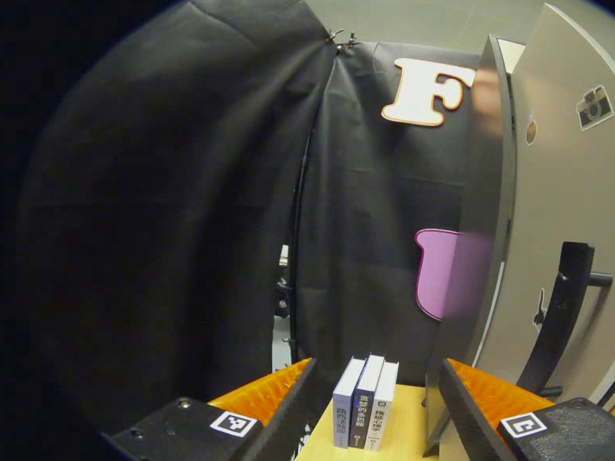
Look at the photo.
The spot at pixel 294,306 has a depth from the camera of 67.5 centimetres.
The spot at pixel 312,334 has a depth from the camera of 66.4 centimetres.
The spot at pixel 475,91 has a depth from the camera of 43.8 centimetres.
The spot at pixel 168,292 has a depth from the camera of 42.6 centimetres.
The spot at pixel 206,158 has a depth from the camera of 44.0 centimetres.
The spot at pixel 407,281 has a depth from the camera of 62.4 centimetres.
